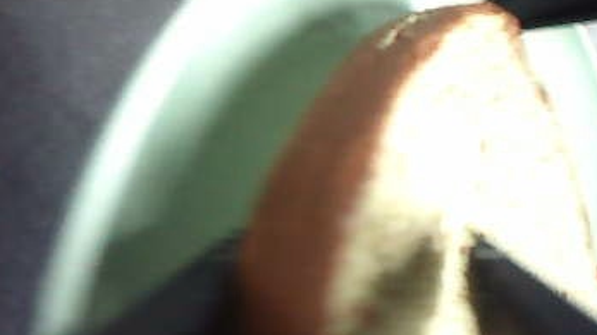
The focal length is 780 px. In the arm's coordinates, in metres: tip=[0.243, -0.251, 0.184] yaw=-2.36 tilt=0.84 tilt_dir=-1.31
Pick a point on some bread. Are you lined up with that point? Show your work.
Bread: pixel (429, 167)
Going straight down, the gripper lands at: (354, 256)
Error right in the picture ≈ 0.002 m
Error up in the picture ≈ 0.012 m
Picture right, in the arm's axes = (cos(yaw), sin(yaw)) = (cos(-2.36), sin(-2.36)) = (-0.710, -0.704)
Picture up, in the arm's axes = (-sin(yaw), cos(yaw)) = (0.704, -0.710)
Move = error right × picture right + error up × picture up = 0.002 × (-0.710, -0.704) + 0.012 × (0.704, -0.710) = (0.007, -0.010) m
Target = tip + move = (0.243, -0.251) + (0.007, -0.010) = (0.250, -0.261) m
Length of the move = √(0.007² + (-0.010)²) = 0.012 m
Lined up (within 0.02 m)? 0.012 < 0.02, so yes
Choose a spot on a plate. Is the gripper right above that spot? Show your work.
Plate: pixel (222, 64)
Going straight down, the gripper lands at: (354, 256)
Error right in the picture ≈ -0.022 m
Error up in the picture ≈ 0.036 m
Picture right, in the arm's axes = (cos(yaw), sin(yaw)) = (cos(-2.36), sin(-2.36)) = (-0.710, -0.704)
Picture up, in the arm's axes = (-sin(yaw), cos(yaw)) = (0.704, -0.710)
Move = error right × picture right + error up × picture up = -0.022 × (-0.710, -0.704) + 0.036 × (0.704, -0.710) = (0.041, -0.010) m
Target = tip + move = (0.243, -0.251) + (0.041, -0.010) = (0.284, -0.261) m
Length of the move = √(0.041² + (-0.010)²) = 0.042 m
Lined up (within 0.02 m)? 0.042 ≥ 0.02, so no
